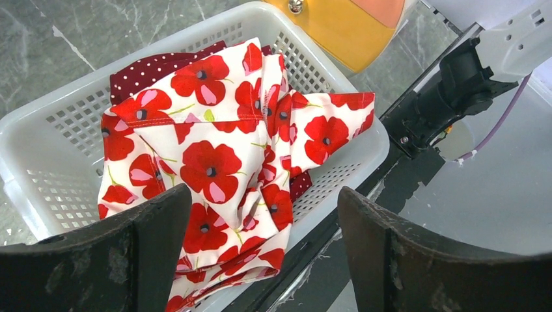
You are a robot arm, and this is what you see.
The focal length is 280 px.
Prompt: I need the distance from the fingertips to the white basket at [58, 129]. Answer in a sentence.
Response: The separation between the fingertips and the white basket at [58, 129] measures 10.6 in.

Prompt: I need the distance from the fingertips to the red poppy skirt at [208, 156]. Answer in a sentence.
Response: The separation between the fingertips and the red poppy skirt at [208, 156] measures 5.4 in.

